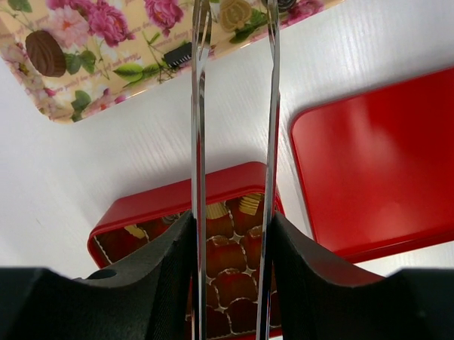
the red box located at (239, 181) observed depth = 26.2 cm
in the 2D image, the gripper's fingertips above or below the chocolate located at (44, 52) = Below
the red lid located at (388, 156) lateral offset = Right by 15.1 cm
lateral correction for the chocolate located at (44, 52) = Left
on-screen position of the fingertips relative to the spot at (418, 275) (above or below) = Above
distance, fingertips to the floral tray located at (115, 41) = 19.4 cm
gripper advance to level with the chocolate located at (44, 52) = 15.1 cm
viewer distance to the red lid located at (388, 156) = 28.9 cm
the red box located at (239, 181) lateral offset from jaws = Right by 0.4 cm
